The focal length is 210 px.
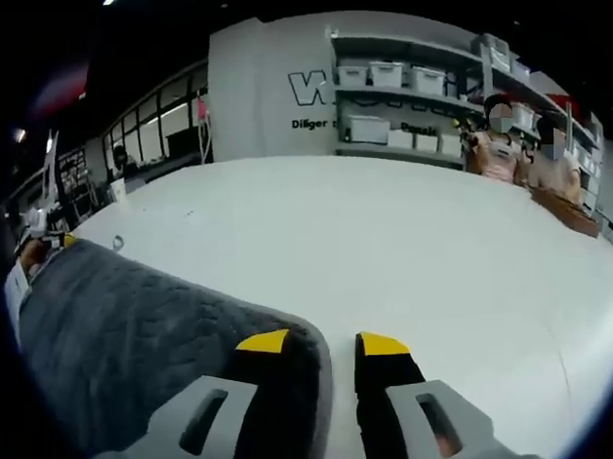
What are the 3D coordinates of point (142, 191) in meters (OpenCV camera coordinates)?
(-0.669, -0.163, 0.633)

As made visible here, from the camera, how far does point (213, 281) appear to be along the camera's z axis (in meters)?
0.173

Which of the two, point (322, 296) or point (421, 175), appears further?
point (421, 175)

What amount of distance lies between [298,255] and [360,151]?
2229 millimetres

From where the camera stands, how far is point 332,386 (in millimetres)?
86

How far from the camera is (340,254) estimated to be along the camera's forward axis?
0.202 m

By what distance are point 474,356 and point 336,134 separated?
2.458 meters

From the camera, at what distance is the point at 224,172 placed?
661 millimetres

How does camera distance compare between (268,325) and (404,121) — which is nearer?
(268,325)

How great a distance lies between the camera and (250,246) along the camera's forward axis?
0.226 metres

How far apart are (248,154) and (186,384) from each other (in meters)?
2.808

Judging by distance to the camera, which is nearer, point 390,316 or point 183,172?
point 390,316

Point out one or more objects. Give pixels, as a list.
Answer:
- towel [140,337]

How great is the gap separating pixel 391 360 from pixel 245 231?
0.227 meters

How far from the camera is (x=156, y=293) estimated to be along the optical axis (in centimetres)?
15.2

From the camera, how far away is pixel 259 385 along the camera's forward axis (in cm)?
5.8

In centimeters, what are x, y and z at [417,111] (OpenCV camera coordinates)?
(124.3, -138.1, 184.4)

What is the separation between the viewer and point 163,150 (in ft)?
11.474
